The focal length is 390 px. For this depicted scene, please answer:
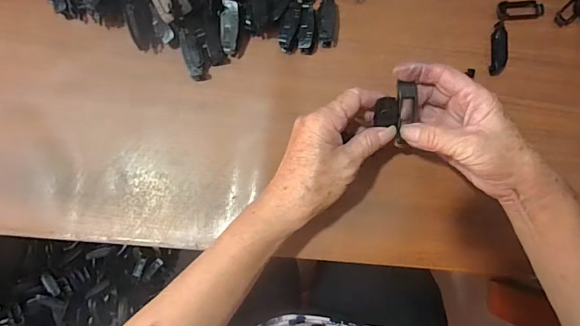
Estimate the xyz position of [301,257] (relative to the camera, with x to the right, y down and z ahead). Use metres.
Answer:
(0.013, 0.092, 0.382)

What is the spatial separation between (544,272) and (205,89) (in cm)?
35.3

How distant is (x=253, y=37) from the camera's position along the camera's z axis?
16.13 inches

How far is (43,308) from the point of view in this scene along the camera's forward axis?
0.78 meters

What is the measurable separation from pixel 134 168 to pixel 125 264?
0.48 m

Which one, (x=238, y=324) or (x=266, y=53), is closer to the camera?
(x=266, y=53)

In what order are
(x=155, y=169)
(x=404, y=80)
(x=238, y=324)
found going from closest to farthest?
(x=404, y=80), (x=155, y=169), (x=238, y=324)

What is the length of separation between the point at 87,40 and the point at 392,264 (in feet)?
1.23

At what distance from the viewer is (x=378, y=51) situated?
42.1 cm

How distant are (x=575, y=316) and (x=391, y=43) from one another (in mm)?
309

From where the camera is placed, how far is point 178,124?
0.40m

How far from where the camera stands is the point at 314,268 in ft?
1.93

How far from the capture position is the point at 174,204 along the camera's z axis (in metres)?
0.39

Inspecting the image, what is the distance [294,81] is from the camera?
0.40m

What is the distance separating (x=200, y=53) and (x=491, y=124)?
27.1cm

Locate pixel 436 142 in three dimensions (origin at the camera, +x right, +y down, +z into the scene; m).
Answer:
(0.118, -0.017, 0.305)

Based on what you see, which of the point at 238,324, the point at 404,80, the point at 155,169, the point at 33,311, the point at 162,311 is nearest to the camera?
the point at 162,311

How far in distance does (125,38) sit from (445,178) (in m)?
0.36

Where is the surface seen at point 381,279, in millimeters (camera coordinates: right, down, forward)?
(137, 171, 568)

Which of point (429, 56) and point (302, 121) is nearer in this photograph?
point (302, 121)

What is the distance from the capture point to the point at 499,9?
41.3 centimetres

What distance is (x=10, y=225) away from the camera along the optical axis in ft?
1.26

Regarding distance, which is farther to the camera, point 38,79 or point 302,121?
point 38,79
